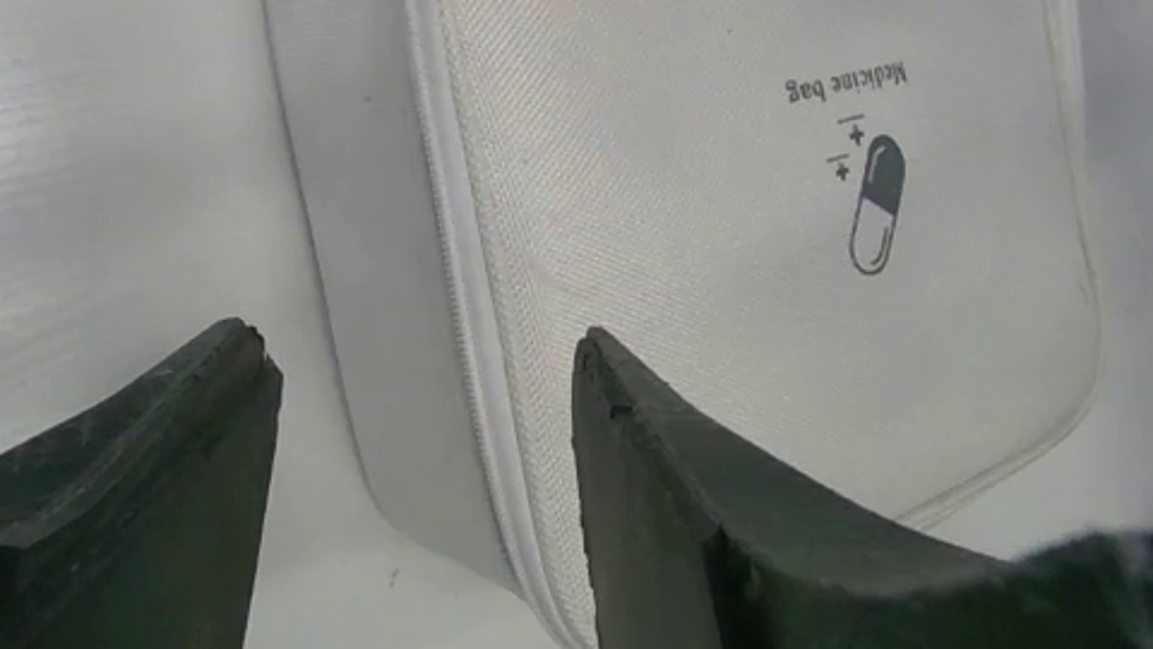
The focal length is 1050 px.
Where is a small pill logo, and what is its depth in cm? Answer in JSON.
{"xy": [880, 200], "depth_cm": 29.9}
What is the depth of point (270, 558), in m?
0.310
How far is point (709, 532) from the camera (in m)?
0.076
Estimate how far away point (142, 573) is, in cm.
8.9
